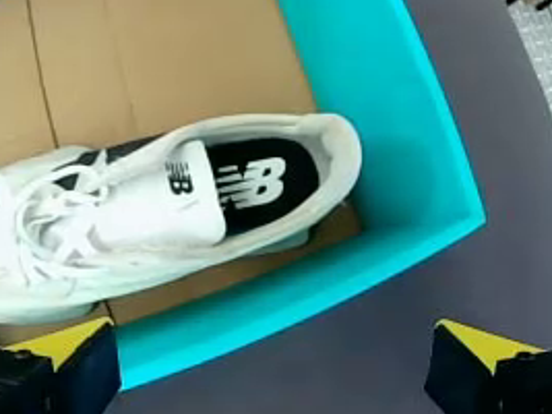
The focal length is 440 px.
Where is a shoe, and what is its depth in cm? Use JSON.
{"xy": [73, 228], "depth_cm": 20.7}
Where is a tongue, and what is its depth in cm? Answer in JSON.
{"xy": [166, 208], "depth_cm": 21.1}
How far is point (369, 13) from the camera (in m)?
0.262
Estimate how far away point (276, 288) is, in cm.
24.9
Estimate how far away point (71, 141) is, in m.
0.297
